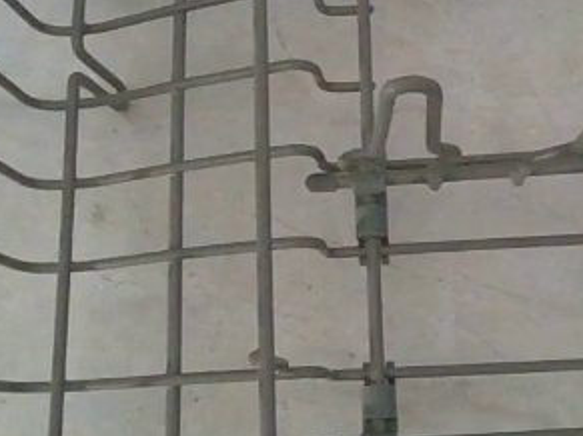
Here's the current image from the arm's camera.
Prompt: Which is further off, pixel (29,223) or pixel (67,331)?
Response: Pixel (29,223) is more distant.

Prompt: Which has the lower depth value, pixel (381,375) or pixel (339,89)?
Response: pixel (381,375)

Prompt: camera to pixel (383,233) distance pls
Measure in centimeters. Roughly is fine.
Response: It's roughly 25cm from the lens.

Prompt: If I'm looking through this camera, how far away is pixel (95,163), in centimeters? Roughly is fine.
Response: Depth: 32cm.

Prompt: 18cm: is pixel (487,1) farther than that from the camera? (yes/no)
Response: Yes.

